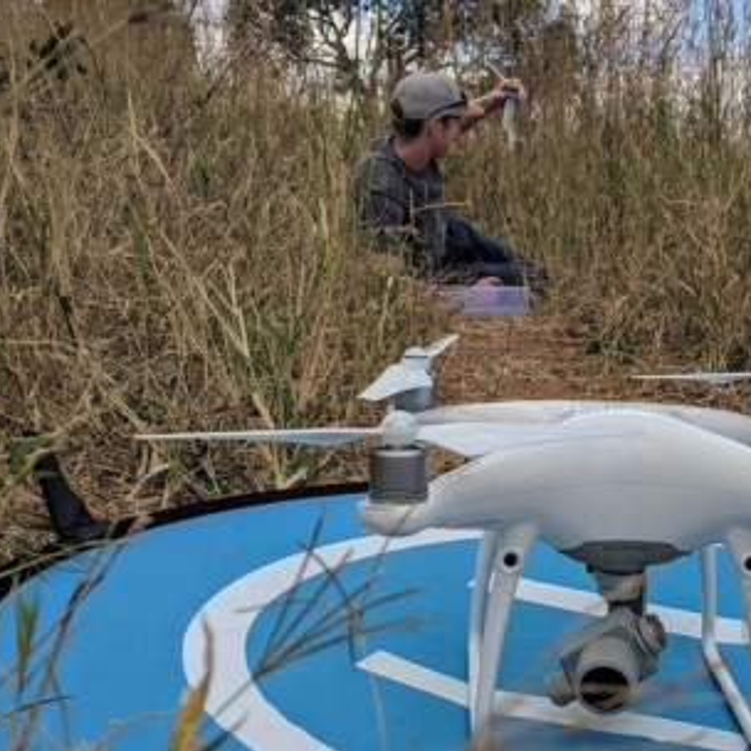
How wide is the drone motor at <398, 463>, so I know how far to open the claw?
Answer:
27 mm
What distance is the drone landing gear at <492, 618> from the camera at?
Answer:
897 mm
Let me know the length of the drone motor at <398, 463>.
Answer:
43 mm
How long is the propeller at <413, 433> at its longest point?
Answer:
247 mm
What's the depth to the white quadcopter drone at <621, 517>?
Answer:
878 mm
